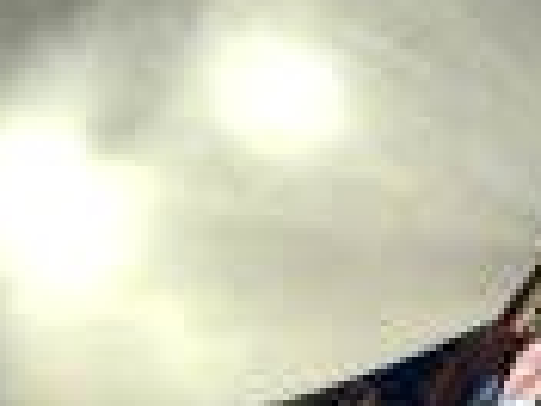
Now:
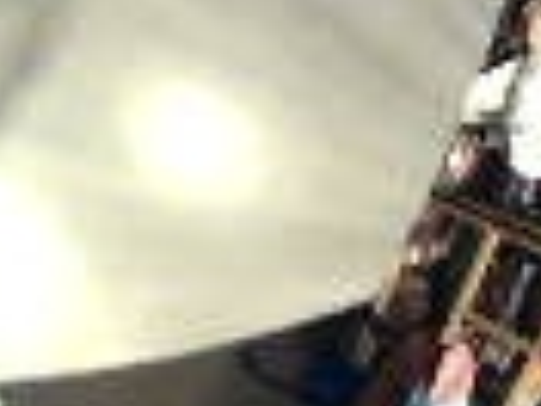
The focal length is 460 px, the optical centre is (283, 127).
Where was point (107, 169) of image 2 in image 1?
[208, 177]
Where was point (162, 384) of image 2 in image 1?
hidden
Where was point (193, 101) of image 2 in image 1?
[345, 77]
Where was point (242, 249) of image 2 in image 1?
[374, 275]
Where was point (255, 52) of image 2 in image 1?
[436, 7]
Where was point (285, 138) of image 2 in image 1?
[453, 133]
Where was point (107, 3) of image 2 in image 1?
out of view
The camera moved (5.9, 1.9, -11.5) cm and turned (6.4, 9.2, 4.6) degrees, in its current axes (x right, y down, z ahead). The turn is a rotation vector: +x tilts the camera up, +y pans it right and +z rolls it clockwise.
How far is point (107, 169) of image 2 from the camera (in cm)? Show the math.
Match in image 1: (208, 177)
Lens distortion: too large to triangulate
Depth ≈ 30.2 cm
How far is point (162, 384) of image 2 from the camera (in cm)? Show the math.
Match in image 1: hidden, so can't triangulate
Depth ≈ 141.2 cm
